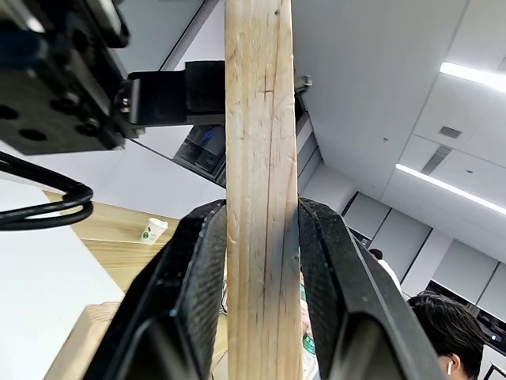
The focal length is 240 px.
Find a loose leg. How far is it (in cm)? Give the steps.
Pixel: (261, 119)
Endpoints: (227, 190), (296, 189)
Size in pixels = √((296 − 227)² + (190 − 189)²) = 69 px
Real size ≈ 2.8 cm
Depth = focal length × real size / size in pixels = 240 × 2.8 / 69 = 9.7 cm
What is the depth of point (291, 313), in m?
0.096
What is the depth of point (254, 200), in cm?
9.7
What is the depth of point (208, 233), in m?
0.072
